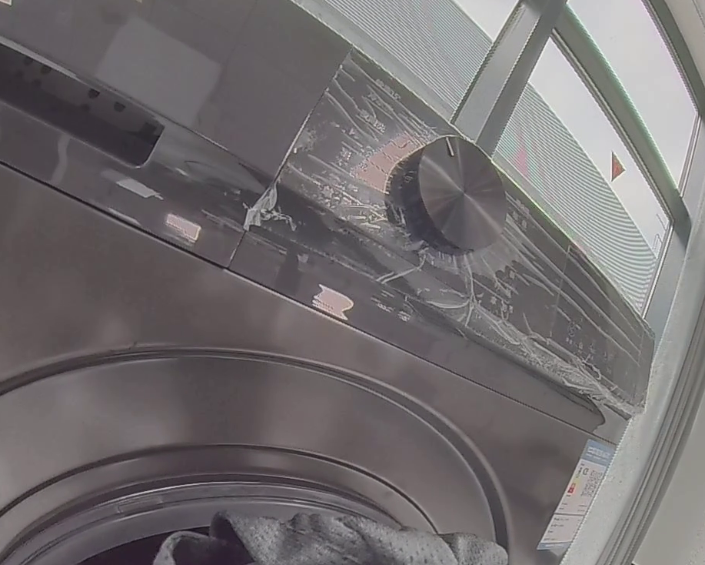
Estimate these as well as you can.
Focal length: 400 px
**What's the distance from my viewpoint to pixel column 406, row 516? Tell me briefly.**
Roughly 217 mm from the viewpoint.

**Measure pixel column 532, row 106 to pixel column 406, row 516, straight line. Tell me briefly.**
That's roughly 1327 mm.

**Pixel column 132, row 332 and pixel column 513, row 329: how much farther off is the second one? Tell me briefly.**
64 mm.

